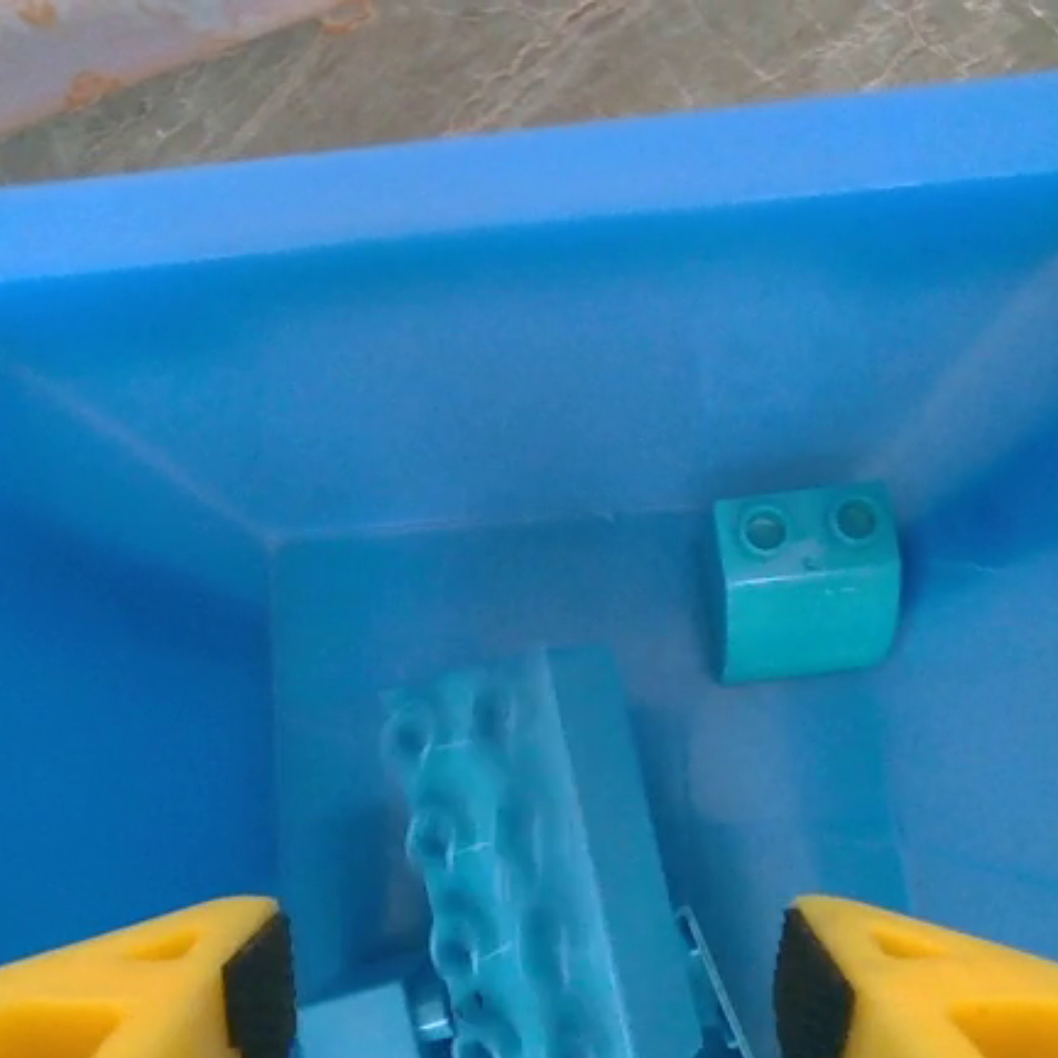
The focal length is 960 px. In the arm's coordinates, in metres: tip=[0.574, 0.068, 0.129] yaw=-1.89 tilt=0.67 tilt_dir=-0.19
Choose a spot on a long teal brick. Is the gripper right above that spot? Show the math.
Long teal brick: at (522, 909)
Going straight down, the gripper lands at: (571, 883)
Offset right in the picture ≈ -0.008 m
Offset up in the picture ≈ -0.004 m
Picture right, in the arm's axes = (cos(yaw), sin(yaw)) = (cos(-1.89), sin(-1.89)) = (-0.314, -0.949)
Picture up, in the arm's axes = (-sin(yaw), cos(yaw)) = (0.949, -0.314)
Move = offset right · picture right + offset up · picture up = -0.008 · (-0.314, -0.949) + (-0.004) · (0.949, -0.314) = (-0.001, 0.009) m
New position = tip + move = (0.574, 0.068) + (-0.001, 0.009) = (0.573, 0.077) m
Length of the move = √((-0.001)² + 0.009²) = 0.009 m
Lined up (within 0.02 m)? 0.009 < 0.02, so yes
